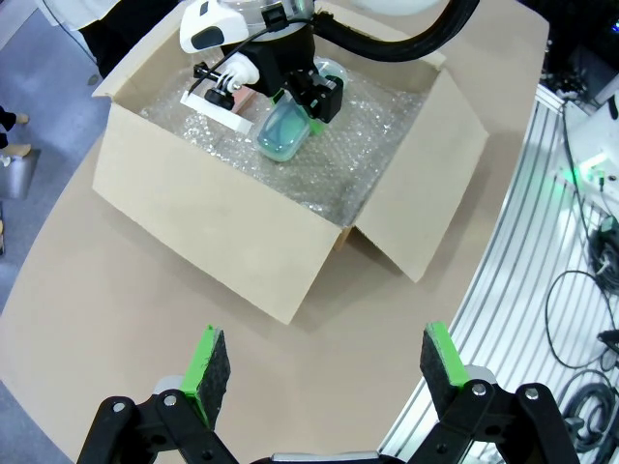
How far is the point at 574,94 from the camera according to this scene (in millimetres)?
1539

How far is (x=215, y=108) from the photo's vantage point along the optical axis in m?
0.311

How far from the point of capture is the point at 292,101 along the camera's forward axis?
438 mm

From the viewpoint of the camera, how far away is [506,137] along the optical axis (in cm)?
48.3

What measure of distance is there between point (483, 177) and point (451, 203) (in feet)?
0.364

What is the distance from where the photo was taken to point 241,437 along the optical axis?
384 mm

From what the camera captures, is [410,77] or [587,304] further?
[587,304]

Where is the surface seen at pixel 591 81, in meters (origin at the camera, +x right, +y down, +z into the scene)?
(1.886, -1.041, 1.617)

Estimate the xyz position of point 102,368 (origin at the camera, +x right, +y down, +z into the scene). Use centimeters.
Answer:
(-28.6, 18.2, 40.2)

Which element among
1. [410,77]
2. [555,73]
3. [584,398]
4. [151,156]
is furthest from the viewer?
[555,73]

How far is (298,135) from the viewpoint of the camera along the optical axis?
43.9 cm

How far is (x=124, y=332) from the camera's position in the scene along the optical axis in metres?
0.415

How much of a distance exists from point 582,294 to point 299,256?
625 mm

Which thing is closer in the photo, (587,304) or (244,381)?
(244,381)

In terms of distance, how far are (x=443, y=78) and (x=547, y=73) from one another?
6.251 feet

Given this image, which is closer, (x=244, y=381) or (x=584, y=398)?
(x=244, y=381)

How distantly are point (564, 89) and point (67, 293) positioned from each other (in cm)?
239.7

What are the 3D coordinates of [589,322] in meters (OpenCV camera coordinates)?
(0.588, 0.178, 0.551)

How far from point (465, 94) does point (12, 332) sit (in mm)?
842

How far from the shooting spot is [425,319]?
41.9cm

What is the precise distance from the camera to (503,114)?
49.3 cm

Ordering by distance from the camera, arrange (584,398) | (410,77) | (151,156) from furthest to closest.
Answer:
1. (584,398)
2. (410,77)
3. (151,156)

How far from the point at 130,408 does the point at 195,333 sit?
0.351 m
